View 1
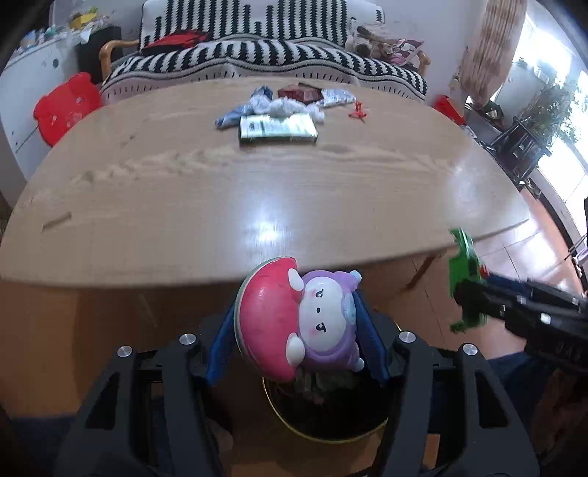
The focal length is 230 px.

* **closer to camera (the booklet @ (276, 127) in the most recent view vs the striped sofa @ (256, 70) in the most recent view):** the booklet
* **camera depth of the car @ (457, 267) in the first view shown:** 13.1 cm
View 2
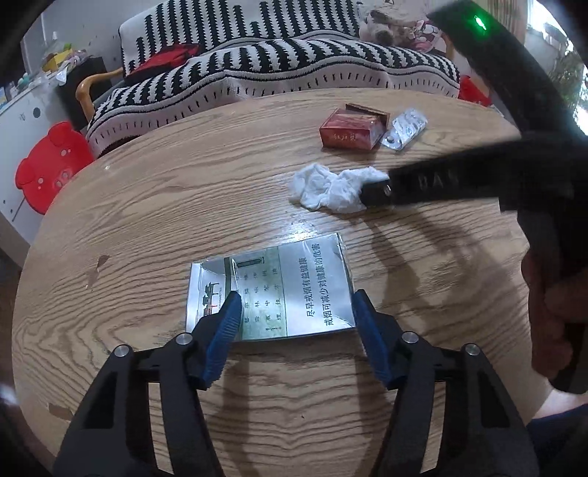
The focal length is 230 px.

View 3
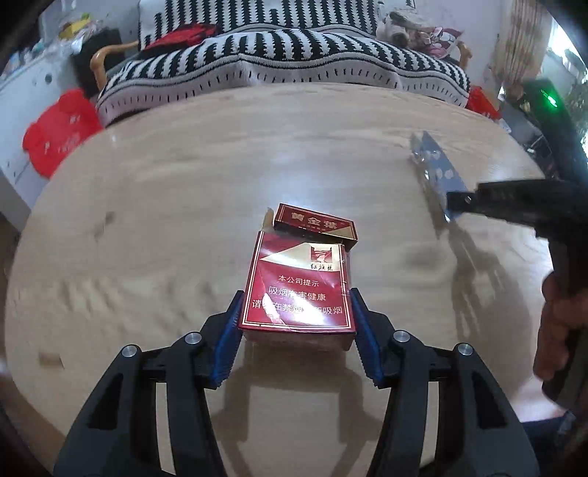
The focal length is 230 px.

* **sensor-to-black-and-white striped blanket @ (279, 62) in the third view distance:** 58.1 cm
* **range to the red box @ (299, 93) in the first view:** 34.8 cm
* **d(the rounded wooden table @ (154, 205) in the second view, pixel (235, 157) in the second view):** 10.4 cm
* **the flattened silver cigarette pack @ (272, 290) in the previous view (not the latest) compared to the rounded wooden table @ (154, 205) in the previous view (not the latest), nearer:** the flattened silver cigarette pack
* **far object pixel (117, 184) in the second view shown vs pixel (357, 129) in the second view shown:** pixel (117, 184) in the second view shown
